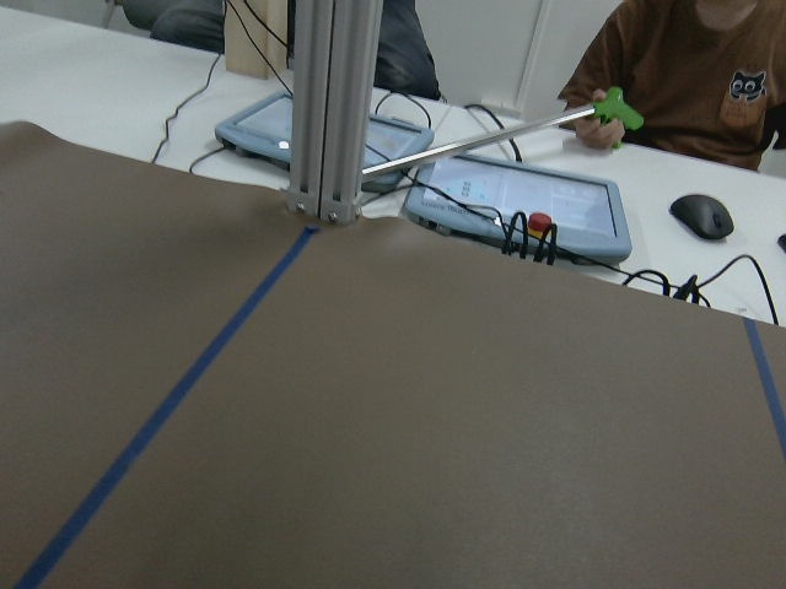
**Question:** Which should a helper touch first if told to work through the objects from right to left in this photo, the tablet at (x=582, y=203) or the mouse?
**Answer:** The mouse.

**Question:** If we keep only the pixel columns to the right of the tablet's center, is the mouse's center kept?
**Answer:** Yes.

